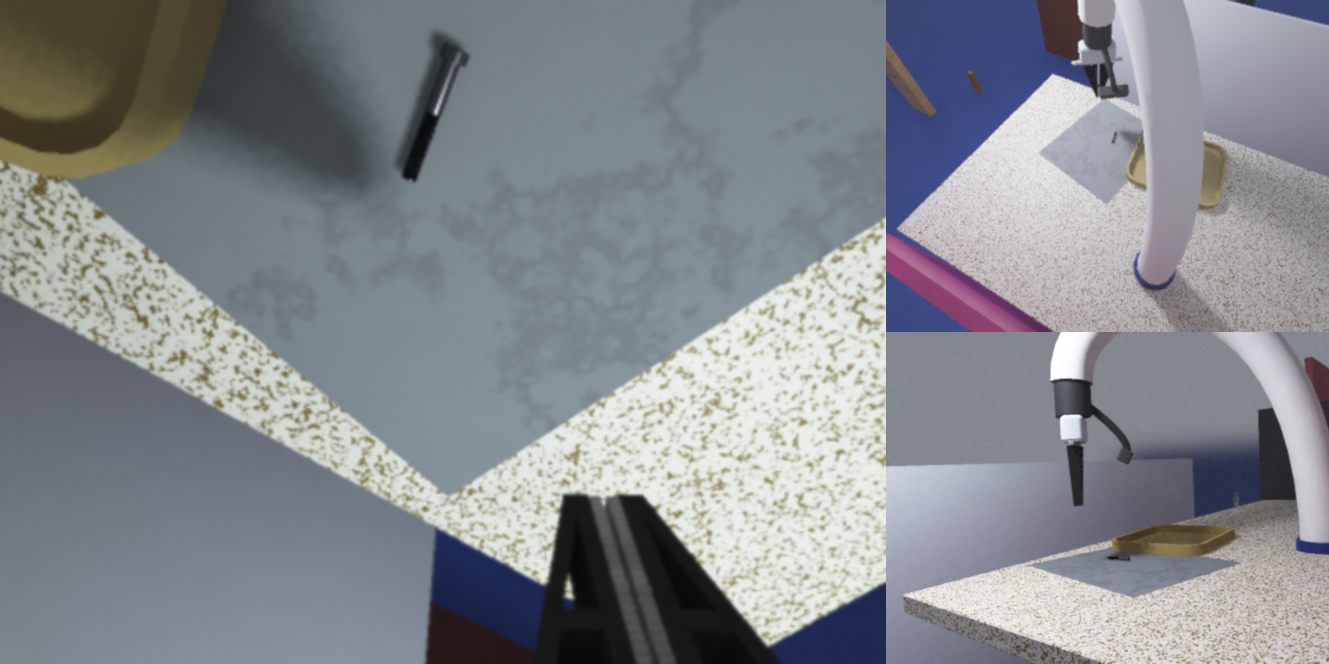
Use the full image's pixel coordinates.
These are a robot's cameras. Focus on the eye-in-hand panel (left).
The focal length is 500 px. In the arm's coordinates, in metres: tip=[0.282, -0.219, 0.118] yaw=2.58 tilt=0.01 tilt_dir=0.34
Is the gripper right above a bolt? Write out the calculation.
Bolt: at (434, 108)
Spot straight below the gripper: (535, 293)
Error right in the picture ≈ -0.038 m
Error up in the picture ≈ 0.067 m
Picture right, in the arm's axes = (cos(yaw), sin(yaw)) = (cos(2.58), sin(2.58)) = (-0.846, 0.533)
Picture up, in the arm's axes = (-sin(yaw), cos(yaw)) = (-0.533, -0.846)
Move = error right * picture right + error up * picture up = -0.038 * (-0.846, 0.533) + 0.067 * (-0.533, -0.846) = (-0.004, -0.077) m
New position = tip + move = (0.282, -0.219) + (-0.004, -0.077) = (0.278, -0.296) m
Length of the move = sqrt((-0.004)^2 + (-0.077)^2) = 0.077 m
Lined up (within 0.02 m)? 0.077 >= 0.02, so no
